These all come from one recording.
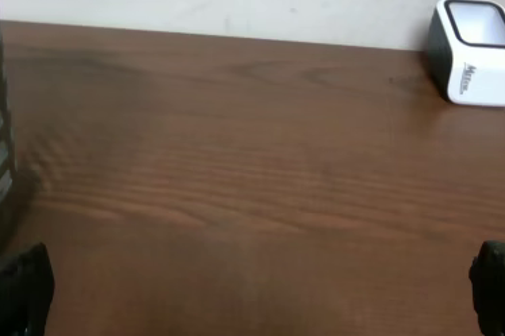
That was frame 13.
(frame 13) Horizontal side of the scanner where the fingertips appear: left
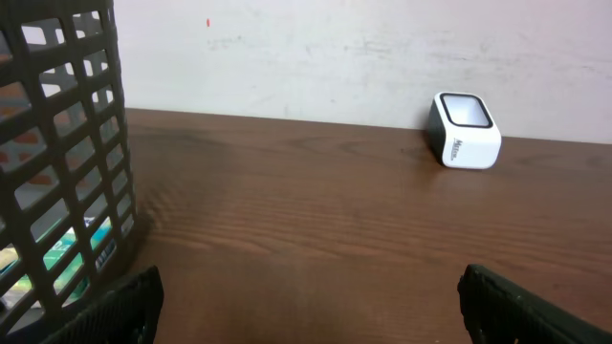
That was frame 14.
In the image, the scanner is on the right.
